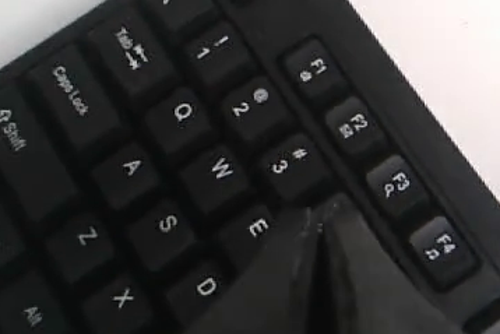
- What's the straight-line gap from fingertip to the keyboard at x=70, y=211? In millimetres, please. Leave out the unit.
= 90
